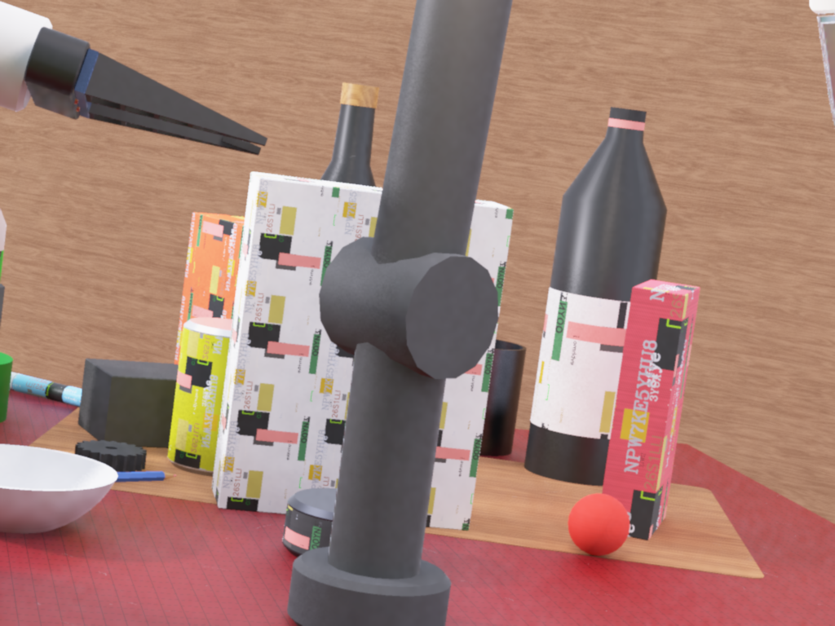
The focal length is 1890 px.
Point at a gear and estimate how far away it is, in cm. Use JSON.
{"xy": [113, 455], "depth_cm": 136.7}
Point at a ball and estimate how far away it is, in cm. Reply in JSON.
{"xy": [598, 524], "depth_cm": 129.1}
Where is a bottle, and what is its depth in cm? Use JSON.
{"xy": [594, 301], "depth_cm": 154.6}
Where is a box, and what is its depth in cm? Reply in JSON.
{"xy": [128, 401], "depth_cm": 146.0}
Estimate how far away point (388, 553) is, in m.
1.033
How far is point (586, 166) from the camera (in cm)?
156.8
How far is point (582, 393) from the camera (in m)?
1.554
